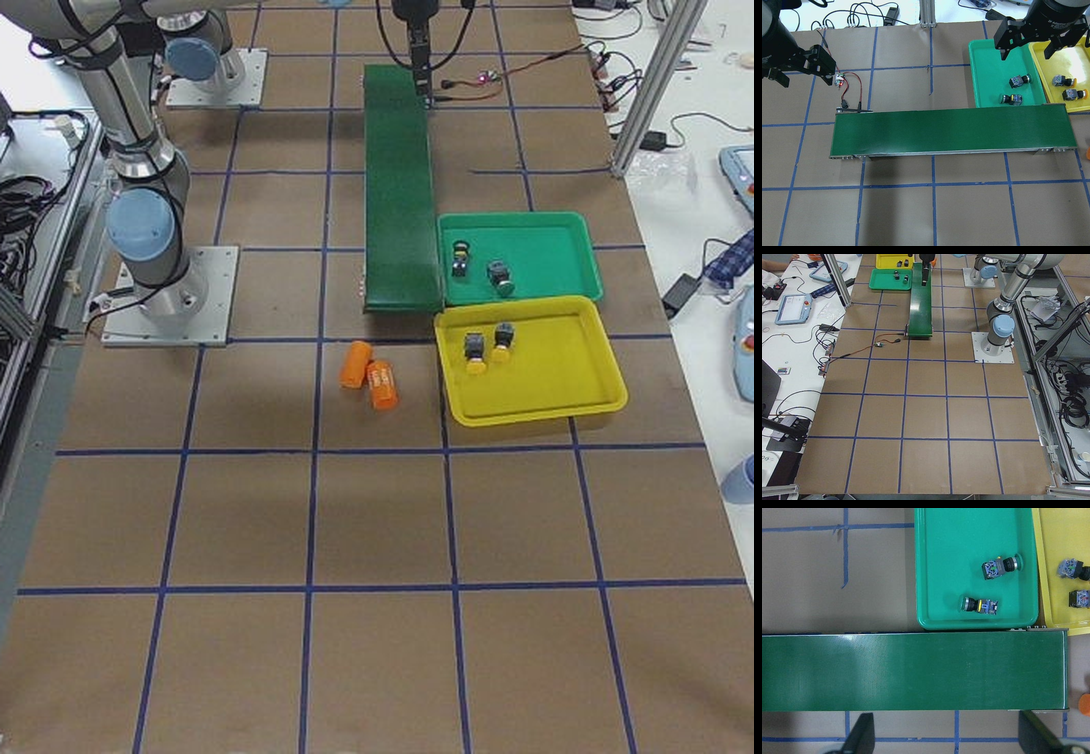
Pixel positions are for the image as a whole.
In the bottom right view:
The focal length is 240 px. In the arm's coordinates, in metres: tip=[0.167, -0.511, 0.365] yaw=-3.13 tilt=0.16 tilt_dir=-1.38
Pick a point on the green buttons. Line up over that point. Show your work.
Green buttons: at (1000, 565)
Where the gripper would land: (938, 667)
Error right in the picture ≈ 0.131 m
Error up in the picture ≈ 0.204 m
Picture right, in the arm's axes = (cos(yaw), sin(yaw)) = (cos(-3.13), sin(-3.13)) = (-1.000, -0.012)
Picture up, in the arm's axes = (-sin(yaw), cos(yaw)) = (0.012, -1.000)
Move = error right · picture right + error up · picture up = 0.131 · (-1.000, -0.012) + 0.204 · (0.012, -1.000) = (-0.129, -0.206) m
New position = tip + move = (0.167, -0.511) + (-0.129, -0.206) = (0.038, -0.717) m
Distance to move = √((-0.129)² + (-0.206)²) = 0.243 m
Lined up already (within 0.02 m)? 0.243 ≥ 0.02, so no
